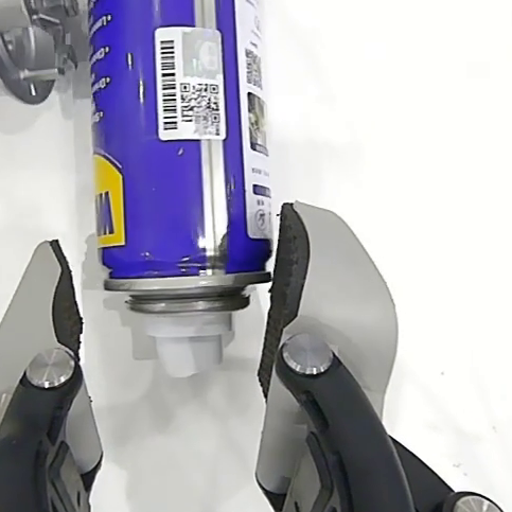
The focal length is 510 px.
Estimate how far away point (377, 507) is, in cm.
6.4
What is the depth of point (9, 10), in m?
0.116
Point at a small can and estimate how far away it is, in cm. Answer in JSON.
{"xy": [173, 103], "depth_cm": 11.4}
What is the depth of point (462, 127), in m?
0.158
